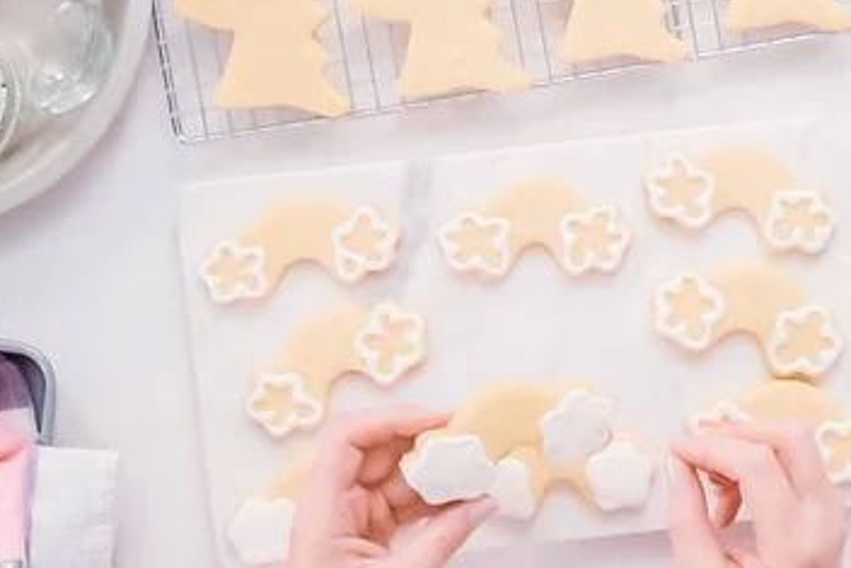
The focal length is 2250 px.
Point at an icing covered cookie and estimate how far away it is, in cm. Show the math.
Location: (530, 450)
Endpoints: (404, 460), (644, 450)
Apparent span = √((644 - 404)² + (460 - 450)²) = 240 px
Physical span ≈ 9.9 cm
Distance = focal length × physical span / apparent span = 2250 × 9.9 / 240 = 92.8 cm
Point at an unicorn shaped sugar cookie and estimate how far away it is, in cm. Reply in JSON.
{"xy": [264, 32], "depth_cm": 93.0}
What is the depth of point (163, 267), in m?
0.96
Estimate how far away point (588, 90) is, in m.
0.96
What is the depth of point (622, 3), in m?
0.93
